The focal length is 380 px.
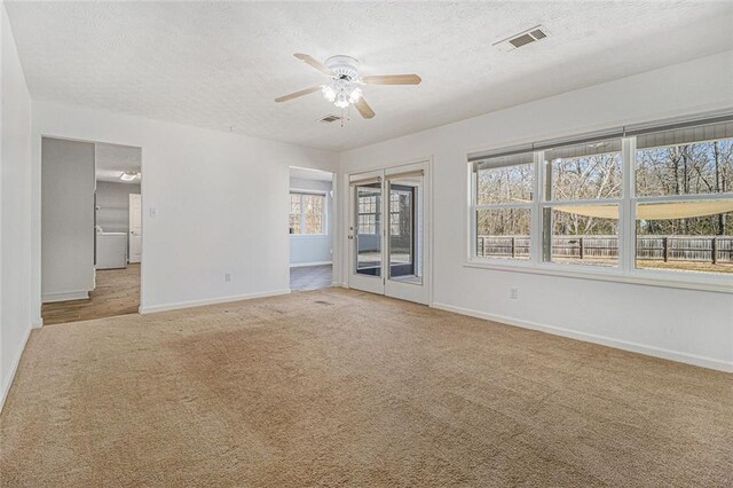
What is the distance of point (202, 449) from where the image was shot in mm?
1896

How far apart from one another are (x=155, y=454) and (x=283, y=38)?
2709 millimetres

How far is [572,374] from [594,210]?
5.82 feet

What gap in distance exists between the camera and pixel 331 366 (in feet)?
10.00

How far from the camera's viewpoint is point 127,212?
1112cm

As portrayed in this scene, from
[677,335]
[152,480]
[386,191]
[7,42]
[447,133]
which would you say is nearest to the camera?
[152,480]

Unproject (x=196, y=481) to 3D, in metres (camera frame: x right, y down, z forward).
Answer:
(-0.75, 1.04, 1.65)

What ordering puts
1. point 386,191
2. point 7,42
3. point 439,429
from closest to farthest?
1. point 439,429
2. point 7,42
3. point 386,191

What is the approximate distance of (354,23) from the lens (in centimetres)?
253

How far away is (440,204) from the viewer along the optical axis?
516 centimetres

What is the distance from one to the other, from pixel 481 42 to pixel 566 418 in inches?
103

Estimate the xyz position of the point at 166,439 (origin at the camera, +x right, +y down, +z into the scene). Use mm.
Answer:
(-1057, 1033, 1986)

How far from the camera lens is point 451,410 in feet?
7.60

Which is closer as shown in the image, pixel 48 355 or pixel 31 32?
pixel 31 32

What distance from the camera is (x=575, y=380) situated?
279 centimetres

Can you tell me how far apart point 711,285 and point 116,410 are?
445 cm

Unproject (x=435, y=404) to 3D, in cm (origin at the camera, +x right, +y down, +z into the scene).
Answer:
(44, 102, 239)

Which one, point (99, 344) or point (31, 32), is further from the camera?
point (99, 344)

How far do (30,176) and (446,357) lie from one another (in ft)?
15.2

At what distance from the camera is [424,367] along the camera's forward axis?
3.04 m

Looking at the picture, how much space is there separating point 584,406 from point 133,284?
763 centimetres

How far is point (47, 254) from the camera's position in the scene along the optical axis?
559 cm

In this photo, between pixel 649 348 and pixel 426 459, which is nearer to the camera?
pixel 426 459
